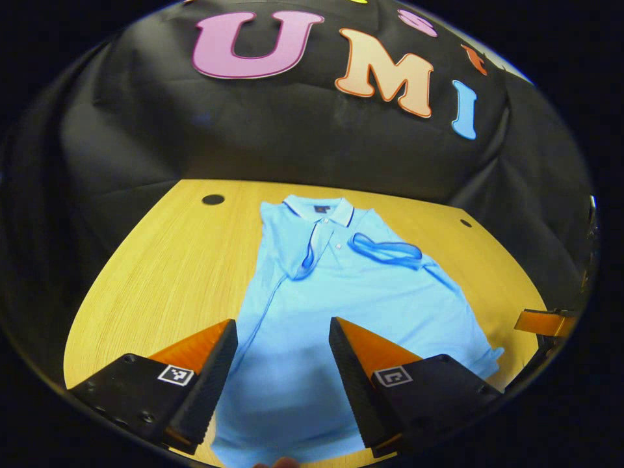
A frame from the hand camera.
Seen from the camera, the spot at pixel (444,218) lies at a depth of 596 mm.
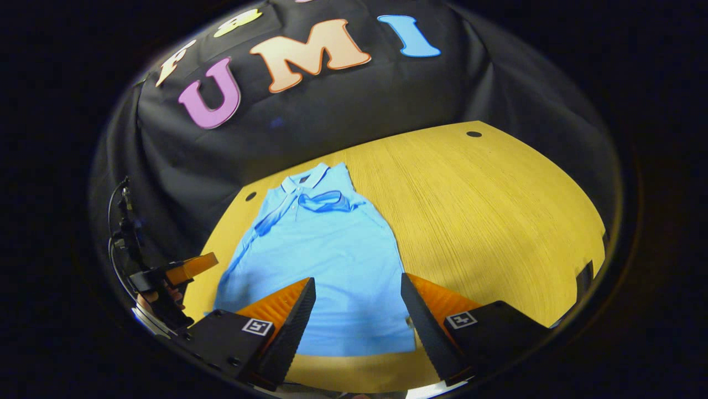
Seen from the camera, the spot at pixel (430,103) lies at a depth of 516 mm.
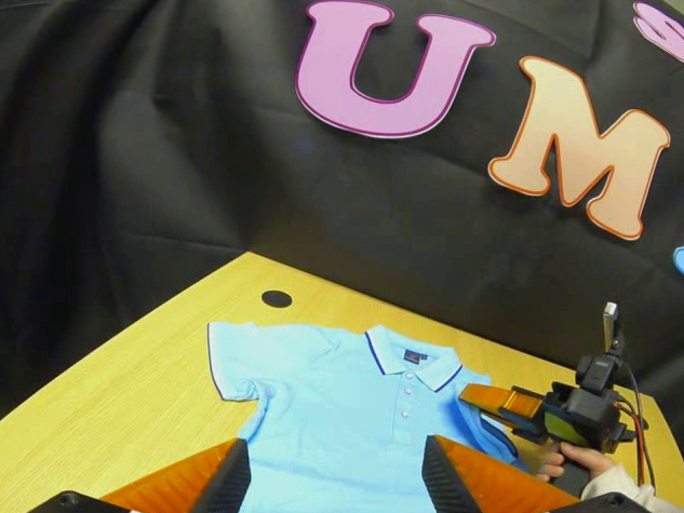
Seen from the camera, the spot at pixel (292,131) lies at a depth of 578 mm.
